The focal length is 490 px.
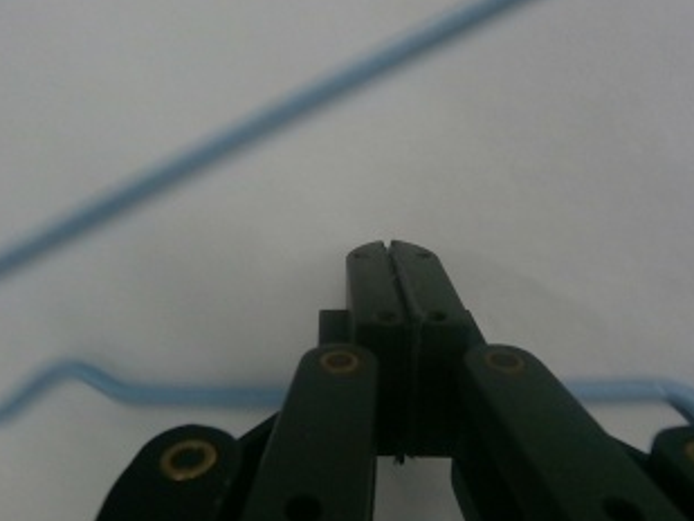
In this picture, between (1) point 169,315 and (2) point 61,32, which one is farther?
(2) point 61,32

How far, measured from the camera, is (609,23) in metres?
0.121

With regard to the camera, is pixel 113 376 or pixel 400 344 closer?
pixel 400 344

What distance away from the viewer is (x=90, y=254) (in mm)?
133

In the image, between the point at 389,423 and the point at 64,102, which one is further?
the point at 64,102

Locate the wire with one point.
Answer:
(205, 156)

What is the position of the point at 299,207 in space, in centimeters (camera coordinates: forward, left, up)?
(12.5, 1.2, 1.3)

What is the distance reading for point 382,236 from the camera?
0.119 metres

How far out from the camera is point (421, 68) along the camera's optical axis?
0.127m

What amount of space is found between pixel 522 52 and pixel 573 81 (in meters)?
0.015

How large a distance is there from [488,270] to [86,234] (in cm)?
10.8

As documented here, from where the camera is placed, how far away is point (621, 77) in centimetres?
11.7

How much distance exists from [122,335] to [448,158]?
3.74 inches

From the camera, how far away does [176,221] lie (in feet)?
0.427

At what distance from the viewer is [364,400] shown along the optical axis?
0.194 feet

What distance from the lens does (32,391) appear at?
0.418 feet

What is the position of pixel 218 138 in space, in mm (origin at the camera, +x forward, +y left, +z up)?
(133, 35, 33)

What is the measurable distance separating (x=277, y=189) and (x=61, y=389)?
0.253 feet
